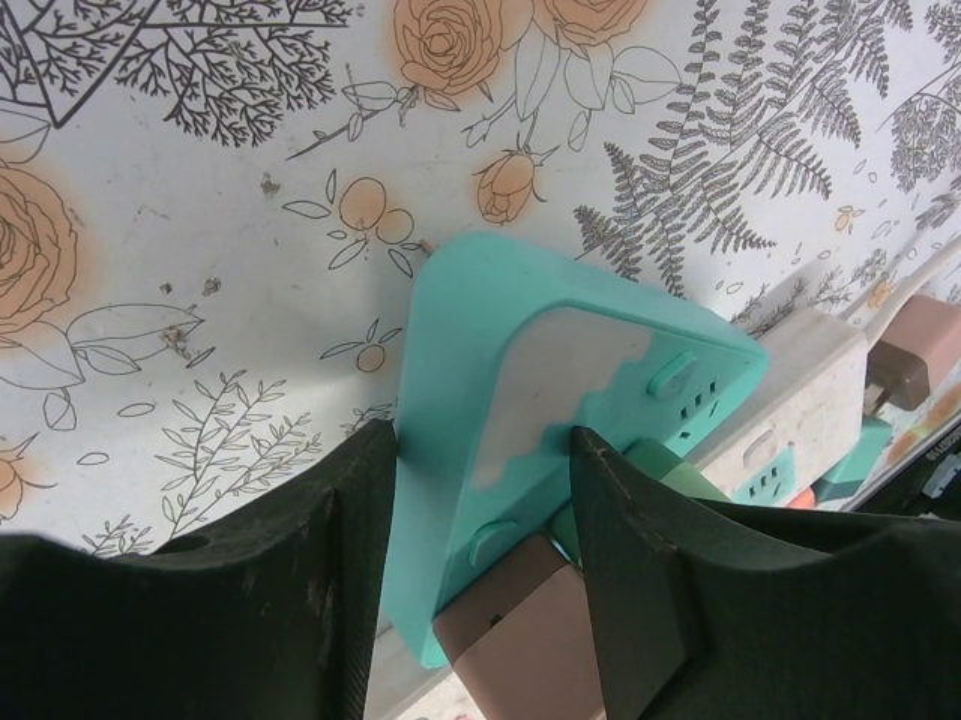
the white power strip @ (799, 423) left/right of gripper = Right.
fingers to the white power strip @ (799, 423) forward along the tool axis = 5 cm.
